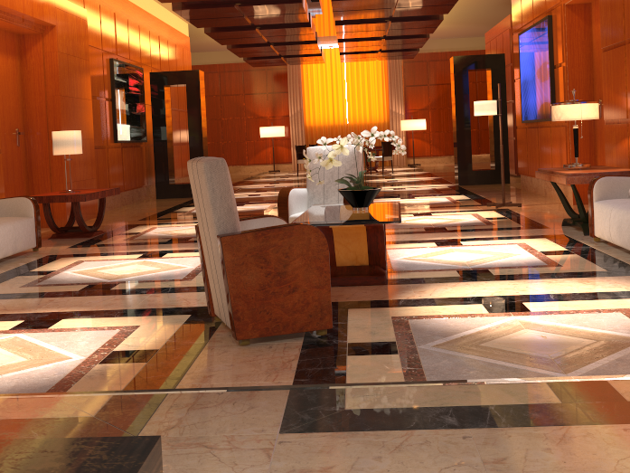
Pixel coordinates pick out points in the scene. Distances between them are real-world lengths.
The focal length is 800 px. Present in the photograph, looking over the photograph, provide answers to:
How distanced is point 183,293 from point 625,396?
495cm

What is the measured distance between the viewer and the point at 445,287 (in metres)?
5.44

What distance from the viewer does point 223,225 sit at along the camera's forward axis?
13.4 ft

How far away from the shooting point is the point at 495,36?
18673mm

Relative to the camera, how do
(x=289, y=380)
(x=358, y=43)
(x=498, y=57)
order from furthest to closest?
(x=358, y=43)
(x=498, y=57)
(x=289, y=380)

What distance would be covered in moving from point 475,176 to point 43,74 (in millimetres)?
8325

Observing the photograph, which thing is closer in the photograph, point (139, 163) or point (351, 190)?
point (351, 190)

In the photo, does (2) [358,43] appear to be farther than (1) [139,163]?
Yes

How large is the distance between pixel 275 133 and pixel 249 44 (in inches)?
288

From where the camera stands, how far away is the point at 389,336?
13.7 ft

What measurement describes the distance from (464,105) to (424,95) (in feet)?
38.1

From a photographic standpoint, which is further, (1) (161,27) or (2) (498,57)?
(1) (161,27)

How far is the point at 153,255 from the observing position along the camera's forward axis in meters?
7.67

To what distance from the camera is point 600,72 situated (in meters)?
10.1

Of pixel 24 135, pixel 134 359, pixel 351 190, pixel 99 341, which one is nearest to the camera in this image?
pixel 134 359

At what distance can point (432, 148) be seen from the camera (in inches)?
1056

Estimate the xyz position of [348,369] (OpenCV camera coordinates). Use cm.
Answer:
(15, 59, 365)

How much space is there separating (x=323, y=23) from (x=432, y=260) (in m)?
16.1

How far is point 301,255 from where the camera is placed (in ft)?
13.6

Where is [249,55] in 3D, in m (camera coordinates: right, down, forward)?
(-1.69, -4.69, 20.46)

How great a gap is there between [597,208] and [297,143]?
66.6 feet

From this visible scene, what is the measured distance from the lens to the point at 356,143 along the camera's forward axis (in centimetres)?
603

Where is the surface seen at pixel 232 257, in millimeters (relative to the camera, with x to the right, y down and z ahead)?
(-411, 102, 4025)
